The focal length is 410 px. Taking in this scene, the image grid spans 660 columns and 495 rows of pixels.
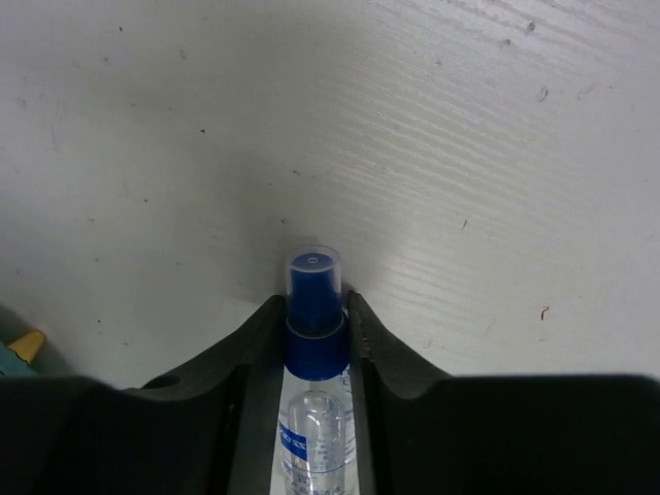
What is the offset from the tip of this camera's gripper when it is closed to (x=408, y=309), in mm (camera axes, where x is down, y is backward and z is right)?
(3, -4, 34)

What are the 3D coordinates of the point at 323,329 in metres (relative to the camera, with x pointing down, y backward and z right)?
(0.025, -0.128, -0.003)

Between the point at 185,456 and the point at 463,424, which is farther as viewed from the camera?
the point at 185,456

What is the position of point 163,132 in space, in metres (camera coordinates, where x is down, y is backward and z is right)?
(-0.035, -0.120, -0.050)

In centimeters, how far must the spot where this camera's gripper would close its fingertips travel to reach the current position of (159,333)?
6.4

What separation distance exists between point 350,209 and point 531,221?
6.1 centimetres

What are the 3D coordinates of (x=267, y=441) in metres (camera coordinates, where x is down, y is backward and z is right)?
(0.048, -0.101, -0.016)

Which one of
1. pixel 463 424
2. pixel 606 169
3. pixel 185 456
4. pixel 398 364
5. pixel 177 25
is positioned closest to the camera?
pixel 463 424

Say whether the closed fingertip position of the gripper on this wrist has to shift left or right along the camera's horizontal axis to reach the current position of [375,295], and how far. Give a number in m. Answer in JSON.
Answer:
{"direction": "right", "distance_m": 0.021}

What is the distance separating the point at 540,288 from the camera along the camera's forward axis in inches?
5.85

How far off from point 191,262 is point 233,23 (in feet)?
0.252

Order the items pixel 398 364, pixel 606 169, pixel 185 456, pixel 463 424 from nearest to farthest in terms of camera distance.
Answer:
pixel 463 424
pixel 185 456
pixel 398 364
pixel 606 169

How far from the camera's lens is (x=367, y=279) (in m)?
0.146

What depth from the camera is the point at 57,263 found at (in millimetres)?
142

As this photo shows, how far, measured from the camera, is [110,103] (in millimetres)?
116

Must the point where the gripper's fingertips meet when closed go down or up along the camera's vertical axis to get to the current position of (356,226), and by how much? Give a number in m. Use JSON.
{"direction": "up", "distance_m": 0.027}

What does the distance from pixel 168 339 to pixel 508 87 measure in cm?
14.7

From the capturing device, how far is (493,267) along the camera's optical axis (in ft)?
0.473

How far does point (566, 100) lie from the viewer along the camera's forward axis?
117 millimetres

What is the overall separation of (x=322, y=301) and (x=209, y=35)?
81 mm

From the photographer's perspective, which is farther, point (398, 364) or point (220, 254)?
point (220, 254)

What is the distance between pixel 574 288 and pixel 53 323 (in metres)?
0.197

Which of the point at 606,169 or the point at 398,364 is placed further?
the point at 606,169

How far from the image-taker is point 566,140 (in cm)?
12.2

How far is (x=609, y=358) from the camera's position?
166mm

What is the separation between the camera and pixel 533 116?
0.119m
